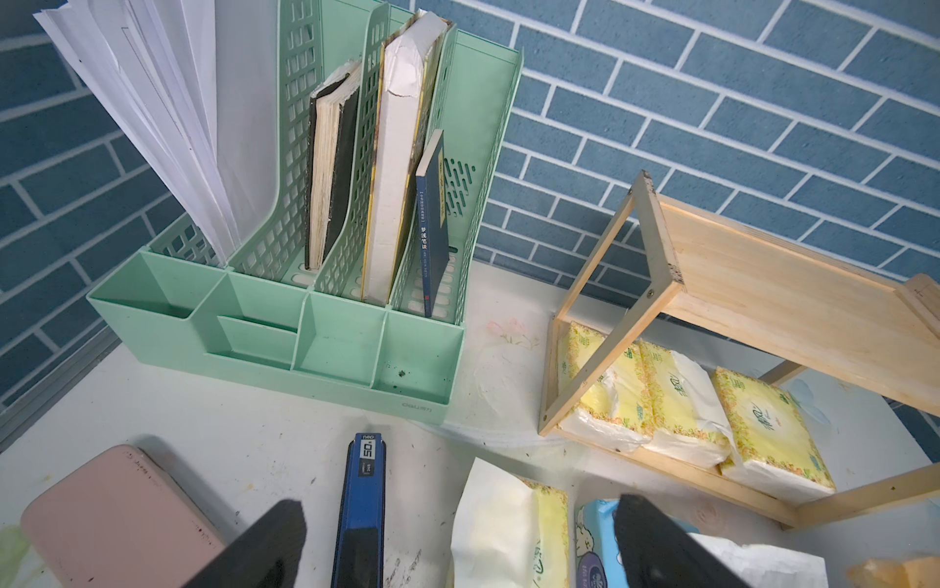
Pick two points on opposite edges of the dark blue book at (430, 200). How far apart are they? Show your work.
Actual size ≈ 18.6 cm
Endpoints: (427, 142), (436, 295)
Apparent size = sqrt((436 - 427)^2 + (295 - 142)^2) = 153 px
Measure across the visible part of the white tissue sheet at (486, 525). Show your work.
Actual size ≈ 7.3 cm
Endpoints: (454, 521), (538, 534)
Apparent size = sqrt((538 - 454)^2 + (534 - 521)^2) = 85 px
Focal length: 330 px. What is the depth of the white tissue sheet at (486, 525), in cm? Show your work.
Distance from the camera = focal length * actual size / apparent size = 330 * 7.3 / 85 = 28.3 cm
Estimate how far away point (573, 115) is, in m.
0.43
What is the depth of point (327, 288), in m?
0.38
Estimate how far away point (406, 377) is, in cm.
39.2
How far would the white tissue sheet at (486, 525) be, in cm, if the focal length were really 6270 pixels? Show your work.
Distance from the camera = focal length * actual size / apparent size = 6270 * 7.3 / 85 = 538.5 cm
